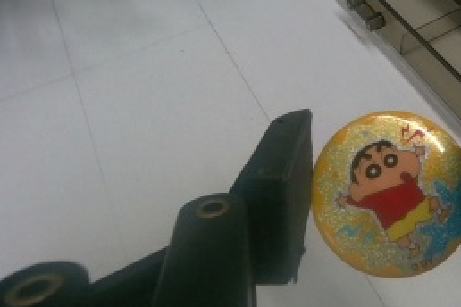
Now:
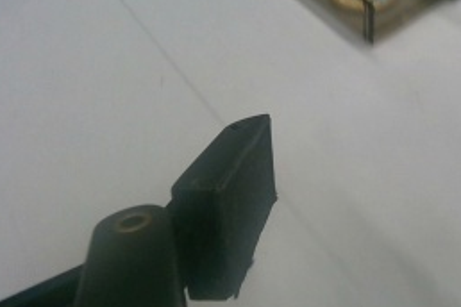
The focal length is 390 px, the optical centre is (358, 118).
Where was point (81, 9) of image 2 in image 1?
[194, 65]
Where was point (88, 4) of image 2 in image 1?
[200, 60]
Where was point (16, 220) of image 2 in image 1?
hidden
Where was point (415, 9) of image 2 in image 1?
out of view
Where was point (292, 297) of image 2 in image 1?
out of view
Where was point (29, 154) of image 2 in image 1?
[149, 227]
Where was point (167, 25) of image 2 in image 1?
[274, 93]
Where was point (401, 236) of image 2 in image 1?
out of view
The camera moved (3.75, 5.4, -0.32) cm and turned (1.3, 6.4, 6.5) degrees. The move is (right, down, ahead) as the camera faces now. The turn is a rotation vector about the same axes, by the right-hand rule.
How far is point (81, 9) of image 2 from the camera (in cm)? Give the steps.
In image 1: (194, 65)
Lens distortion: small
Without the rotation = (194, 65) rotated by (-1.3, -6.4, -6.5) degrees = (136, 94)
Parallax in y = 94 - 9 = 85 px
Pixels from centre = 94 - 118 = -24 px
Depth = (focal length * move down - pixels from centre * move ahead) / parallax = (390 * 5.4 - (-24) * (-0.32)) / 85 = (2106 - 7.68) / 85 = 2098.32 / 85 = 24.7 cm
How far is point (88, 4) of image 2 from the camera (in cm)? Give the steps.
In image 1: (200, 60)
Lens distortion: small
Without the rotation = (200, 60) rotated by (-1.3, -6.4, -6.5) degrees = (142, 88)
Parallax in y = 88 - 4 = 84 px
Pixels from centre = 88 - 118 = -30 px
Depth = (focal length * move down - pixels from centre * move ahead) / parallax = (390 * 5.4 - (-30) * (-0.32)) / 84 = (2106 - 9.6) / 84 = 2096.4 / 84 = 25.0 cm
